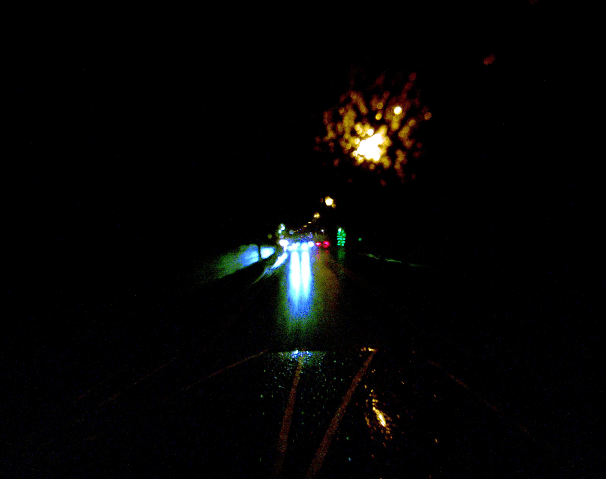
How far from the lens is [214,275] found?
24.4 feet

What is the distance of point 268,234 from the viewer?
68.1 ft

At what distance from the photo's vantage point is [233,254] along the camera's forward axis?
31.5ft

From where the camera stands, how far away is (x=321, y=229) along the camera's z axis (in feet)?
185

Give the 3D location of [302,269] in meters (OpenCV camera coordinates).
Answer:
(-0.08, 1.55, 12.18)

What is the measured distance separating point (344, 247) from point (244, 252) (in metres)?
23.2

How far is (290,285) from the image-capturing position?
799cm

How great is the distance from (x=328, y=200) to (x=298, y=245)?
1272 cm

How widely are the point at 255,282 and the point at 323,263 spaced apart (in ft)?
22.7

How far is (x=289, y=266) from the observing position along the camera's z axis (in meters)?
13.9

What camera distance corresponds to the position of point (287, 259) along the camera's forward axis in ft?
62.3

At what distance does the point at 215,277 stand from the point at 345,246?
27541 mm

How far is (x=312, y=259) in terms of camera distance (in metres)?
17.5

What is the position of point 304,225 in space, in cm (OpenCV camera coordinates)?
(5, -395, 5058)

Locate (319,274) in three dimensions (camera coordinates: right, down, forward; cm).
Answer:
(72, 152, 982)

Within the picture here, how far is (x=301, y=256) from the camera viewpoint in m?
29.9
